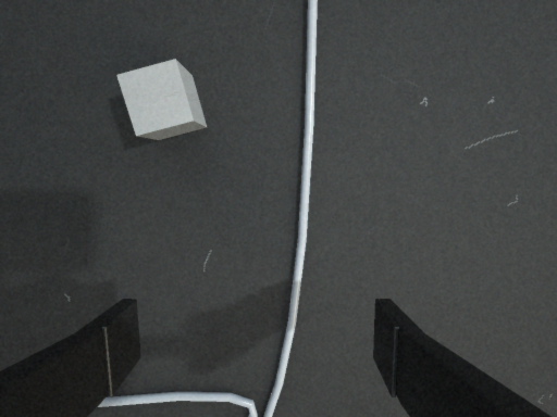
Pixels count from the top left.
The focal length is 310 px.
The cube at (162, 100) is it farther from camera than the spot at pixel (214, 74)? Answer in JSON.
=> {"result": false}
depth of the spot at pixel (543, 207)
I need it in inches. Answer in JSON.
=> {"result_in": 5.7}
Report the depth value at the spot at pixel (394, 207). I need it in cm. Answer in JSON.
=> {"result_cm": 14.5}
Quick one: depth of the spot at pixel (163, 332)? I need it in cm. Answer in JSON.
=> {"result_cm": 15.4}
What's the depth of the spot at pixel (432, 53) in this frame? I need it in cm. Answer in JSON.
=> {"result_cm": 13.5}
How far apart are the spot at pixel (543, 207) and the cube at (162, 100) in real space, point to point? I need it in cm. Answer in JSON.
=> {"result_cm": 17.6}
